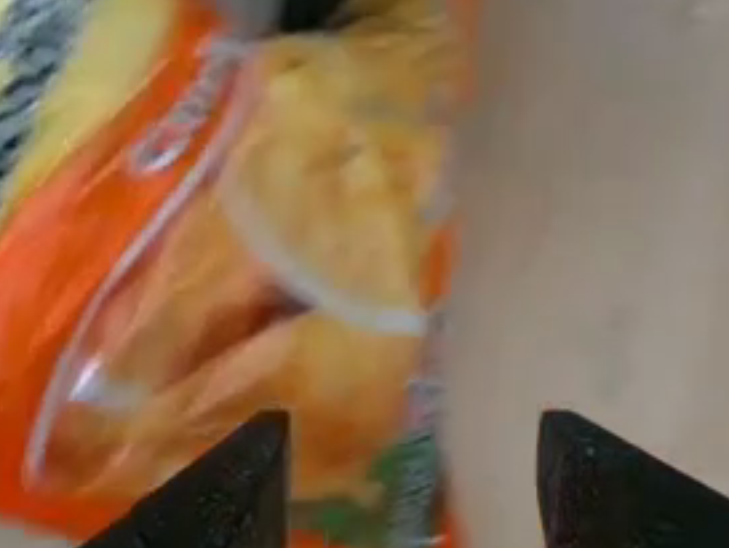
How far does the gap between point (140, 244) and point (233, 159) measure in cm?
2.0

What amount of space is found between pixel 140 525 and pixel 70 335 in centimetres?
5.6

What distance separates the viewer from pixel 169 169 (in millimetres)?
131

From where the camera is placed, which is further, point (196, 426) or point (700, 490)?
point (196, 426)

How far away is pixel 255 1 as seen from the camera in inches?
7.38

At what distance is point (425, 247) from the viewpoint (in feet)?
0.46

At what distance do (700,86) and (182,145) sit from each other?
12.0cm

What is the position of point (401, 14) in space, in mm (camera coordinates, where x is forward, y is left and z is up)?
(163, -7, 48)

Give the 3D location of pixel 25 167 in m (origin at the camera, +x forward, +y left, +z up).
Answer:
(0.128, 0.051, 0.016)

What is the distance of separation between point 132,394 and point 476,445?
73 mm

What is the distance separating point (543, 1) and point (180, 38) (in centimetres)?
9.8

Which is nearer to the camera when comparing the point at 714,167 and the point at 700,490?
the point at 700,490

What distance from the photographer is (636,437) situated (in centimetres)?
17.1

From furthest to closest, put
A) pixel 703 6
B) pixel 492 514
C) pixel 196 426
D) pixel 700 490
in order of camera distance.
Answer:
pixel 703 6, pixel 492 514, pixel 196 426, pixel 700 490

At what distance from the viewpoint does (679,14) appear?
19.9 centimetres

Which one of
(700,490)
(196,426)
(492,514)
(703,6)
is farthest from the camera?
(703,6)

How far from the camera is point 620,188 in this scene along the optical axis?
18.8 cm

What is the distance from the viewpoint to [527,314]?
0.591 feet

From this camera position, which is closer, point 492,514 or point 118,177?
point 118,177

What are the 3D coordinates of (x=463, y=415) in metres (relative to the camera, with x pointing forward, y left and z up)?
(0.171, -0.019, -0.028)

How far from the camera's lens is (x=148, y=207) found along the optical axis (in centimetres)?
12.9

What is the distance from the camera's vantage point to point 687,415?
17.3 cm

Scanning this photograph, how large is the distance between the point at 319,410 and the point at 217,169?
4.0cm
